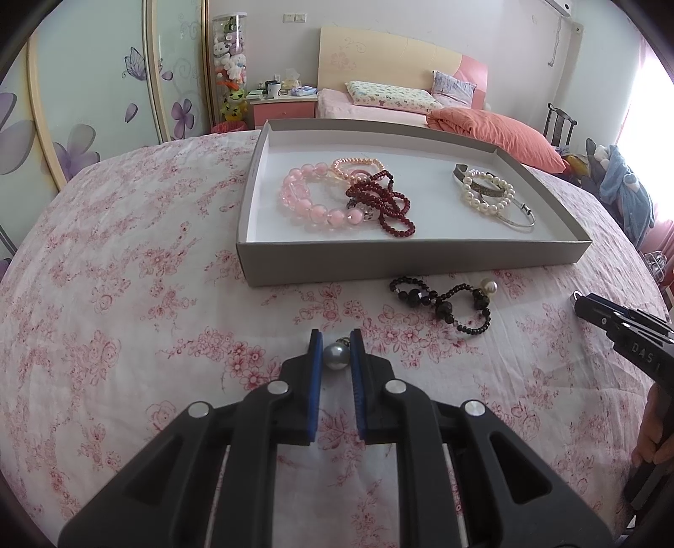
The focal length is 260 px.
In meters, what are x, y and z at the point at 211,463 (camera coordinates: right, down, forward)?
(-0.034, 0.051, 0.050)

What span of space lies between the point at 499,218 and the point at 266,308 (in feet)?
0.757

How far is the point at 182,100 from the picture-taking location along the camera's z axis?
1.157 metres

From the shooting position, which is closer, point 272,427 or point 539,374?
point 272,427

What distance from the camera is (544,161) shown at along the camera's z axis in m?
0.916

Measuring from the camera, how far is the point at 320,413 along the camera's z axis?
0.107 m

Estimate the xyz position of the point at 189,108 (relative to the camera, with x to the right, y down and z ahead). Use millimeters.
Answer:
(-993, -1129, 1277)

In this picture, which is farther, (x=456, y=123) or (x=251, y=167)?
(x=456, y=123)

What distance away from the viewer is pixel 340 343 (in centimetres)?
12.5

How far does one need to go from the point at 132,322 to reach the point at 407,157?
30.9cm

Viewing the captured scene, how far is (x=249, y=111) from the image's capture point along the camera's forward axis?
61.47 inches

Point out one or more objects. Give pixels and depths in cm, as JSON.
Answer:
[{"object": "floral bedspread", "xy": [126, 295], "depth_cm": 13.3}, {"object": "grey pearl pendant", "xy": [335, 356], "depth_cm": 11.8}, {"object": "grey tray", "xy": [413, 255], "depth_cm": 14.2}]

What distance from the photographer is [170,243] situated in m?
0.165

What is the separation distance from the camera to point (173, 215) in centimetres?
18.6

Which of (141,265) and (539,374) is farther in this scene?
(141,265)

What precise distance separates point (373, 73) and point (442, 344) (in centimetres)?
216.2

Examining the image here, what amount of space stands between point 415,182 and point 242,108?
1901 millimetres

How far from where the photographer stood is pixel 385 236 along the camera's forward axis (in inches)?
7.18
